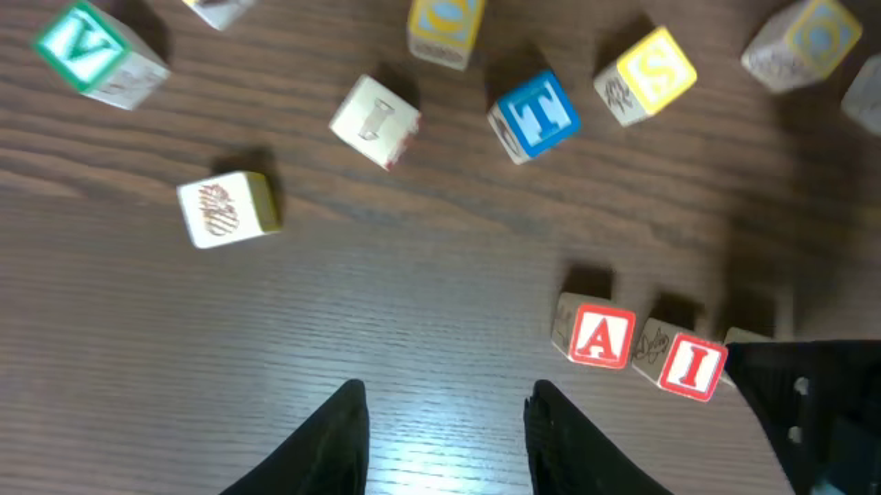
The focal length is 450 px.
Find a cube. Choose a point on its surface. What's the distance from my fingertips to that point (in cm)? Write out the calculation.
Where the fingertips would meet: pixel (439, 405), depth ≈ 9.5 cm
Cube: pixel (375, 123), depth ≈ 20.3 cm
Ahead = object depth − fingertip depth = 20.3 − 9.5 = 10.8 cm
Right of the fingertips ≈ -3.0 cm
Down from the fingertips ≈ -9.0 cm
Distance = √(ahead² + right² + down²) = √(10.8² + (-3.0)² + (-9.0)²) = 14.4 cm
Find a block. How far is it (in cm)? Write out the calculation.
Pixel: (650, 76)
Edges: (625, 52), (665, 105)
Size in pixels = √((665 − 625)² + (105 − 52)²) = 66 px
Physical size ≈ 3.1 cm
Distance from the camera = focal length × physical size / size in pixels = 450 × 3.1 / 66 = 21.1 cm
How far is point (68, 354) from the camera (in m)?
0.23
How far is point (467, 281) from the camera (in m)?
0.24
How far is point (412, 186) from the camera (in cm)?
23.7
